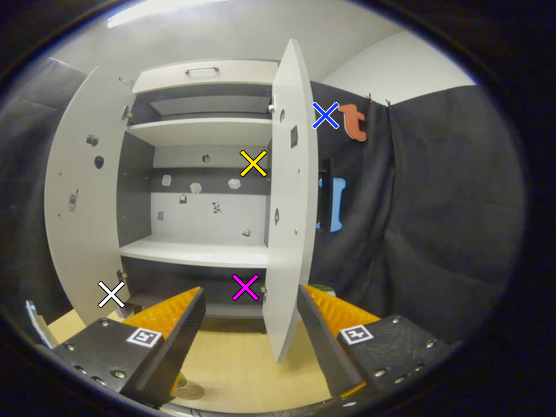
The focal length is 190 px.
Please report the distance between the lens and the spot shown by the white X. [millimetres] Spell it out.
three hundred thirty-six millimetres
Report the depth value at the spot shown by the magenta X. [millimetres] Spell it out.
seven hundred forty-one millimetres
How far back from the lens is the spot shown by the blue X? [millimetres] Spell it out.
nine hundred twenty-three millimetres
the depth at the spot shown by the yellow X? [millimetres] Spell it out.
seven hundred sixty-five millimetres
